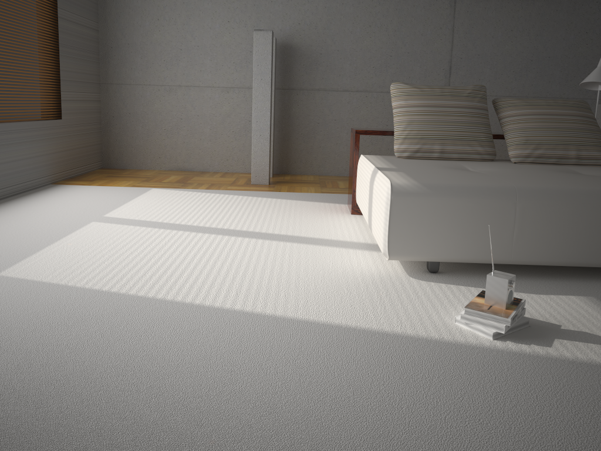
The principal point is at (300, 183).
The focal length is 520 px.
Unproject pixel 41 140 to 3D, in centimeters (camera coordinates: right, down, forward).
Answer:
(-259, -44, 520)

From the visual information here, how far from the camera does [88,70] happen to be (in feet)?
20.5

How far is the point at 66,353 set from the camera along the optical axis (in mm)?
1872

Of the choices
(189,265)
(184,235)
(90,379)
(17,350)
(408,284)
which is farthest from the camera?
(184,235)

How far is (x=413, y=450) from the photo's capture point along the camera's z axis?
4.60 ft

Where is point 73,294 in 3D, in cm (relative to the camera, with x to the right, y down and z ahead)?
(-106, 52, 243)

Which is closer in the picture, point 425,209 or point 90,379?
point 90,379

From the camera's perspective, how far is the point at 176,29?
21.4 feet

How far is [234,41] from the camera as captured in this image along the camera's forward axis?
21.4ft

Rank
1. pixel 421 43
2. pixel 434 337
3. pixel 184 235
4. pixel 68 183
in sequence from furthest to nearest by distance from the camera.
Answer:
pixel 421 43 → pixel 68 183 → pixel 184 235 → pixel 434 337

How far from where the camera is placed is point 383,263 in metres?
3.05

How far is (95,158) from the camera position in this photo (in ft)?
21.5

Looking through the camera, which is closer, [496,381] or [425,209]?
[496,381]

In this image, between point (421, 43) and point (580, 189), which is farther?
point (421, 43)

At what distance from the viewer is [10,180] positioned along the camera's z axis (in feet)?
15.3

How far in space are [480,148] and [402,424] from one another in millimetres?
2860

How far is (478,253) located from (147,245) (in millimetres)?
1980

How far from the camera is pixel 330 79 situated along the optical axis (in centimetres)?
658

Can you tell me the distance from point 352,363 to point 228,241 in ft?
5.70

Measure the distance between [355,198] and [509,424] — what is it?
2.91 meters

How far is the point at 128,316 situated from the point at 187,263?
0.75 meters

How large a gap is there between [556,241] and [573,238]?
0.09 meters

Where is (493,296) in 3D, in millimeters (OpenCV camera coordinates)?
(814, 473, 2185)
